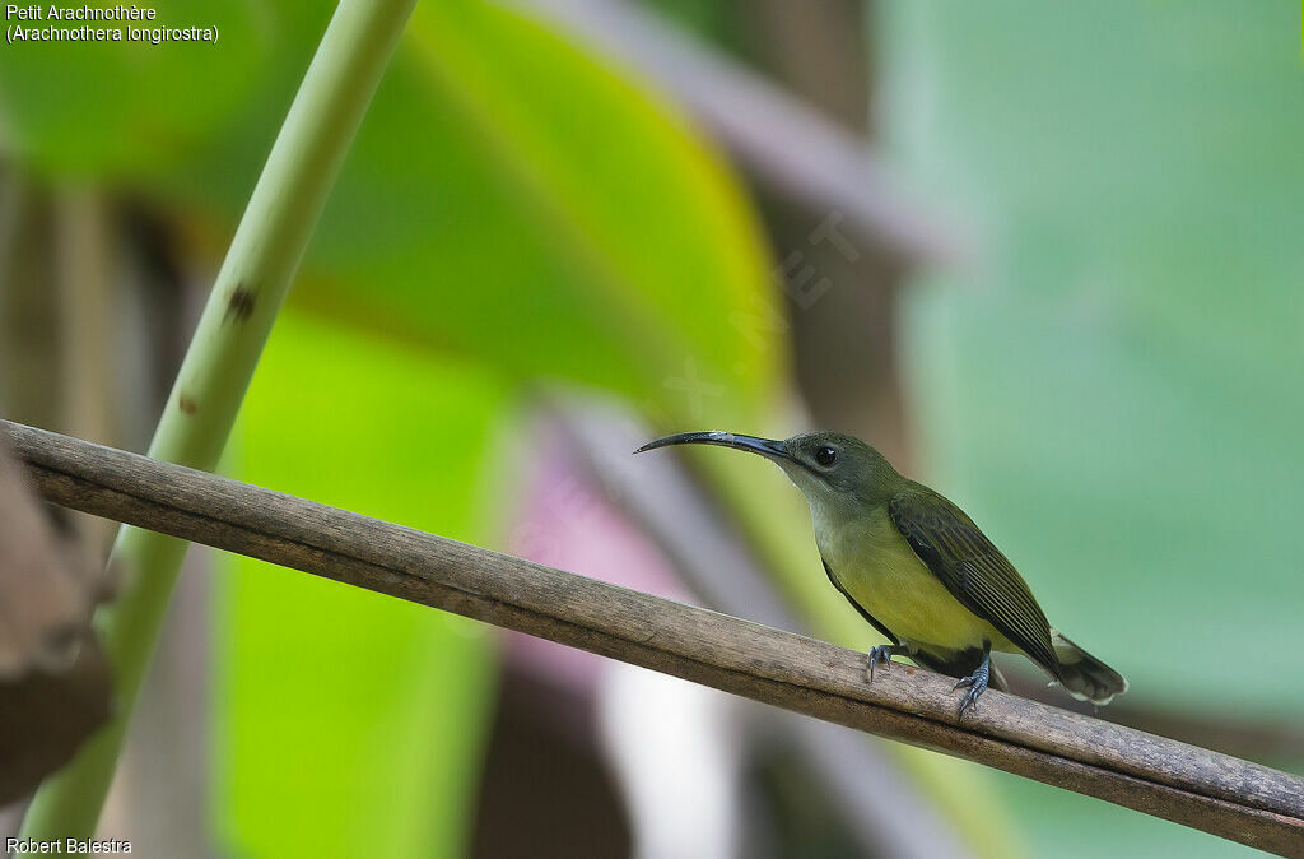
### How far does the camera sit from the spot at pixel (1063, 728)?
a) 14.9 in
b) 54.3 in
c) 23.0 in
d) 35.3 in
a)

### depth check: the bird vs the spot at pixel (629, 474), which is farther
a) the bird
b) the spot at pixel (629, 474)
b)

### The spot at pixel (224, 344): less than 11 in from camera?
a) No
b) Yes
a)

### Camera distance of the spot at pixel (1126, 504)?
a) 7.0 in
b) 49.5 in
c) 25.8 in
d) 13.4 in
c)

